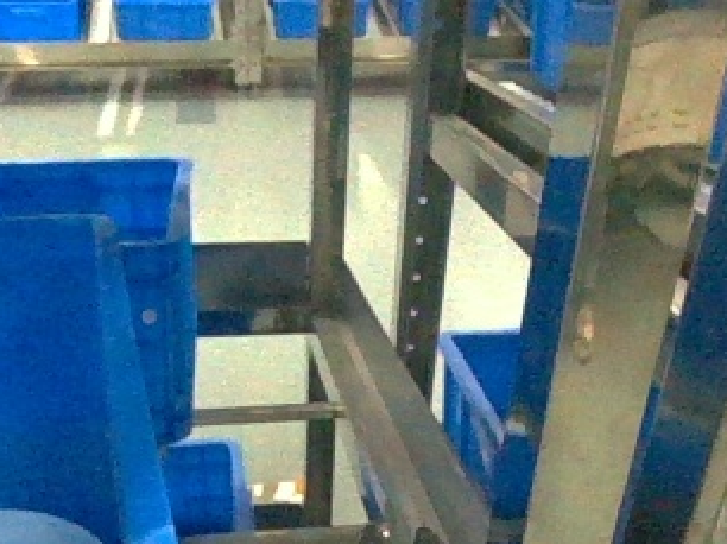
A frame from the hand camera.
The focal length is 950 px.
Operator: From where the camera stands, is the spot at pixel 435,440 or the spot at pixel 409,143 closer?
Robot: The spot at pixel 435,440
Operator: Say the depth of the spot at pixel 129,428. Answer in cm. Round it.
Robot: 37cm
Operator: Please determine whether the spot at pixel 649,131 is closer to the camera than the spot at pixel 148,172.
Robot: Yep
Operator: Tell me how far into the scene the spot at pixel 645,345 sits, measured from the camera. Answer in cm. Round it.
Robot: 33cm
Operator: Can you estimate how far the spot at pixel 129,428 is from the spot at pixel 148,172? Answer in cm. Round it.
Robot: 76cm
Operator: What depth does the camera see the spot at pixel 355,386 at? Answer in cm. Round it.
Robot: 90cm
